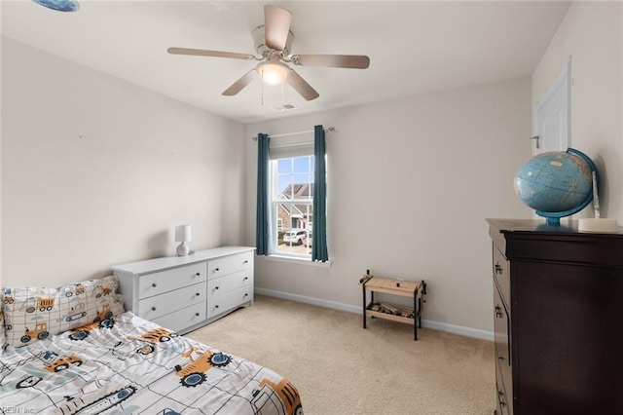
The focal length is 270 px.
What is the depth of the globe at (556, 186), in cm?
103.6
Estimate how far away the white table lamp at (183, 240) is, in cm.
316.0
